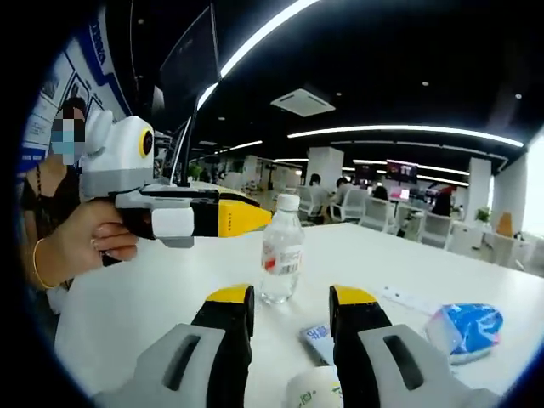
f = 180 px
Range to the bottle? It's roughly 25.8 cm from the lens.
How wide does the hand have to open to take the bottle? roughly 5.7 cm
